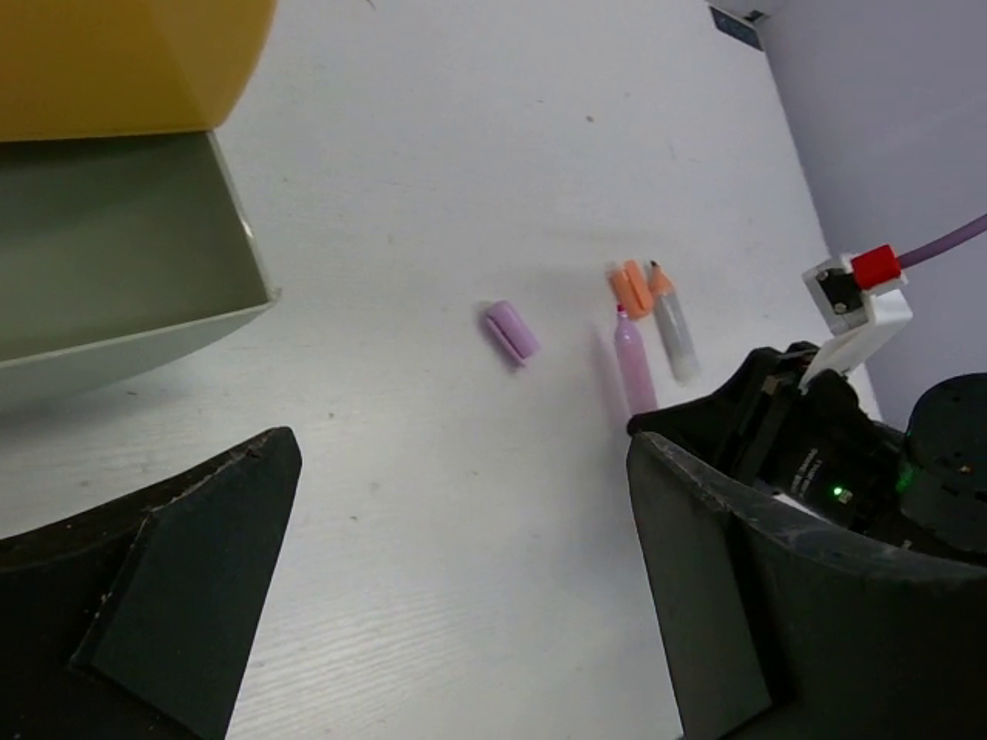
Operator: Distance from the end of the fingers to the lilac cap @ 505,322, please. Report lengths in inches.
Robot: ~9.6 inches
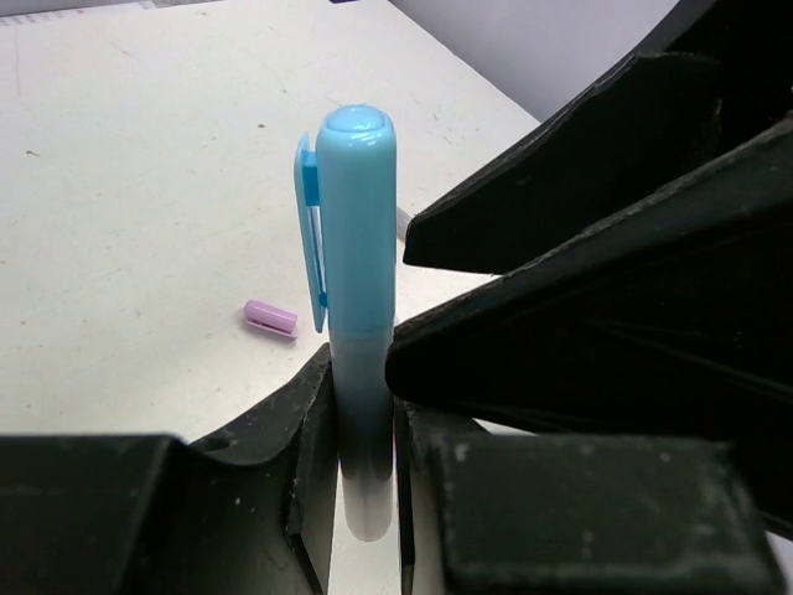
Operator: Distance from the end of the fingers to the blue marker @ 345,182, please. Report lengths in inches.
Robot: ~3.0 inches
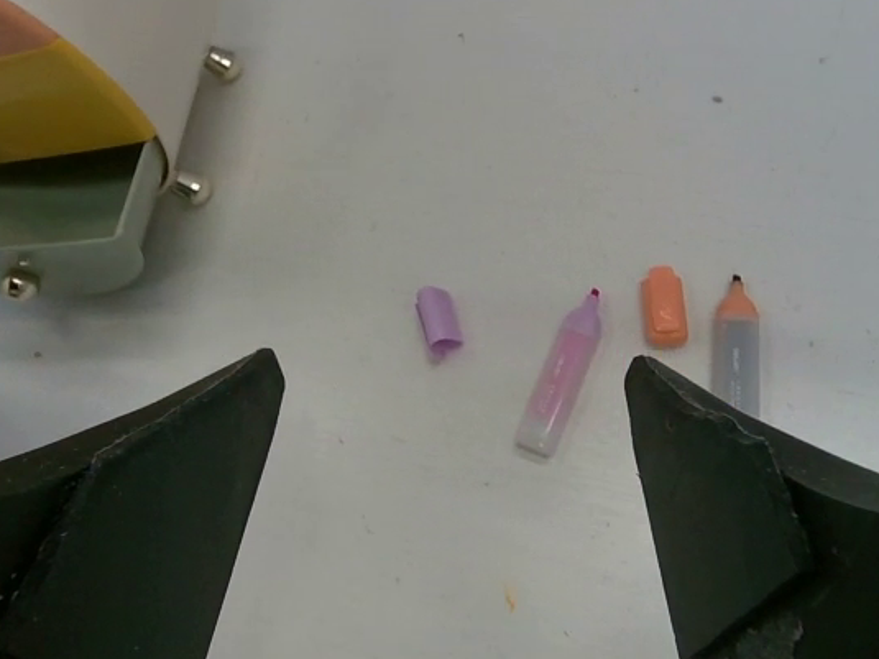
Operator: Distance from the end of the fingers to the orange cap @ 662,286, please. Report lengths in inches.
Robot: ~9.9 inches
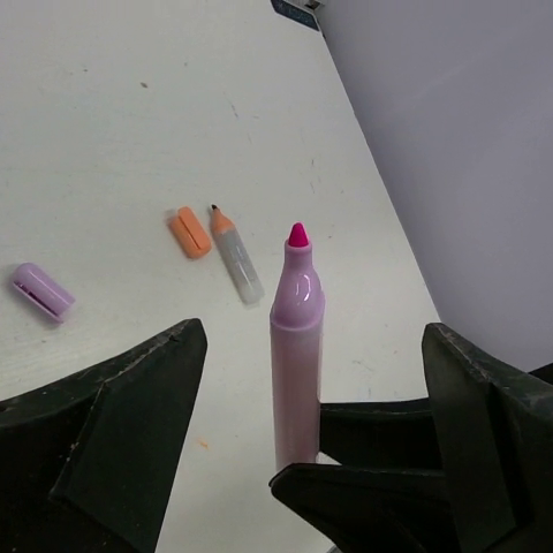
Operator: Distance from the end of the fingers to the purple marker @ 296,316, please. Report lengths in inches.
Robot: ~1.3 inches
